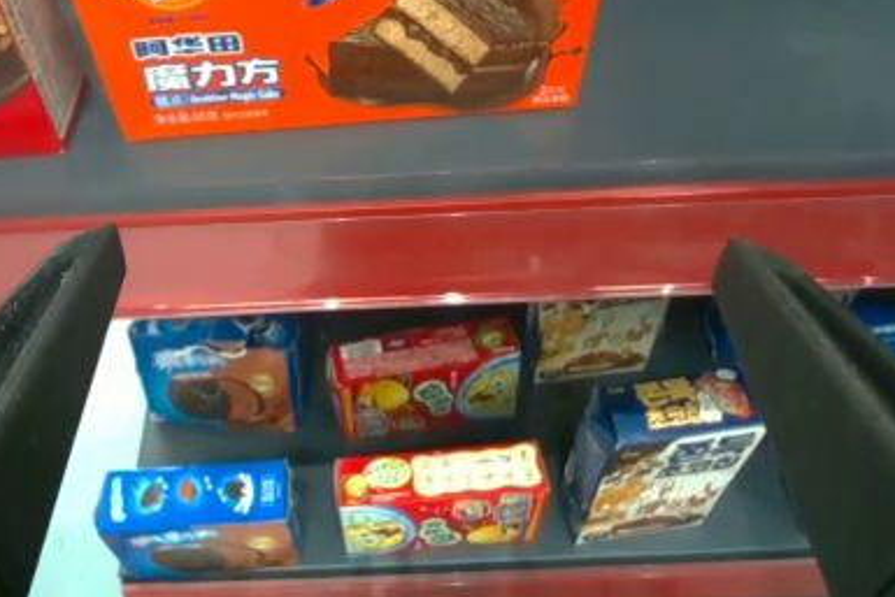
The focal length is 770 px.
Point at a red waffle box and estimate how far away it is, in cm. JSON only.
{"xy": [428, 377], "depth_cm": 57.9}
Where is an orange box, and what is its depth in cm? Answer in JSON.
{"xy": [298, 1], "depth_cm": 23.7}
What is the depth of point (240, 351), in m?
0.578
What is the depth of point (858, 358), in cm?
9.9
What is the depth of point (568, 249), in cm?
26.2
